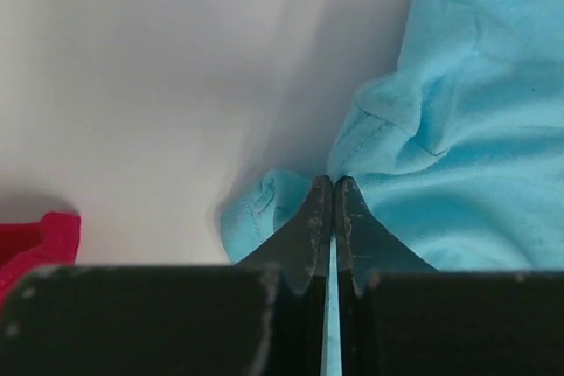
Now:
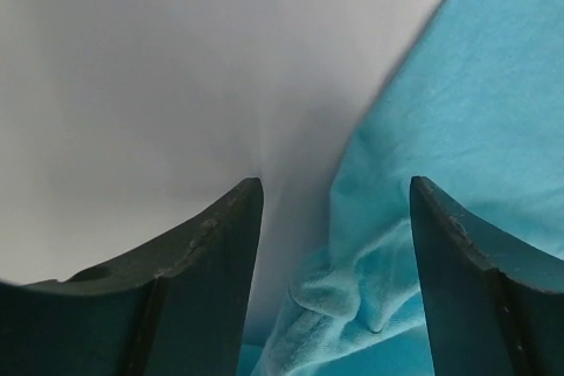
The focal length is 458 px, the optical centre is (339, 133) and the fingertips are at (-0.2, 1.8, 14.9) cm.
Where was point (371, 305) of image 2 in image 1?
[432, 126]
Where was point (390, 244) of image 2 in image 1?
[455, 74]
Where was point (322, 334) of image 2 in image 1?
[383, 139]
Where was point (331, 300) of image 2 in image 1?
[394, 108]
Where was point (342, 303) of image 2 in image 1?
[404, 112]
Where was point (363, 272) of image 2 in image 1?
[427, 94]
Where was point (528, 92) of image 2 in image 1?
out of view
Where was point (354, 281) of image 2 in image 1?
[418, 95]
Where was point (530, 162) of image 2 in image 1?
out of view
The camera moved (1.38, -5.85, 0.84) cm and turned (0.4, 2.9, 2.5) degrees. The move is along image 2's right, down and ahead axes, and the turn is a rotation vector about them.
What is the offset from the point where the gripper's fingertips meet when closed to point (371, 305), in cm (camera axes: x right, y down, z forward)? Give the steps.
In image 1: (432, 126)
Lens distortion: small
Corrected for the turn = (432, 126) rotated by (-0.4, -2.9, -2.5) degrees = (408, 126)
Parallax in y = 126 - 305 = -179 px
Pixels from centre = 126 - 133 = -7 px
Depth = (focal length × move down - pixels from centre × move ahead) / parallax = (458 × (-5.85) - (-7) × 0.84) / (-179) = (-2679.3 - (-5.88)) / (-179) = -2673.42 / (-179) = 14.9 cm
Right of the camera = (x - centre x) × depth / focal length = (371 - 339) × 14.9 / 458 = 1.0 cm
Down from the camera = (y - centre y) × depth / focal length = (305 - 133) × 14.9 / 458 = 5.6 cm
From the fingertips = (right, down, depth) - fingertips = (1.0, 5.6, 14.9) - (-0.2, 1.8, 14.9) = (1.2, 3.8, 0.0) cm
Between the fingers? no
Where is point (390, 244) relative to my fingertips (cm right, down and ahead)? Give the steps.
In image 1: (455, 74)
Lens distortion: small
Corrected for the turn = (455, 74) rotated by (-0.4, -2.9, -2.5) degrees = (428, 73)
Parallax in y = 73 - 244 = -171 px
Pixels from centre = 73 - 133 = -60 px
Depth = (focal length × move down - pixels from centre × move ahead) / parallax = (458 × (-5.85) - (-60) × 0.84) / (-171) = (-2679.3 - (-50.4)) / (-171) = -2628.9 / (-171) = 15.4 cm
Right of the camera = (x - centre x) × depth / focal length = (390 - 339) × 15.4 / 458 = 1.7 cm
Down from the camera = (y - centre y) × depth / focal length = (244 - 133) × 15.4 / 458 = 3.7 cm
From the fingertips = (right, down, depth) - fingertips = (1.7, 3.7, 15.4) - (-0.2, 1.8, 14.9) = (1.9, 1.9, 0.5) cm
Between the fingers? maybe
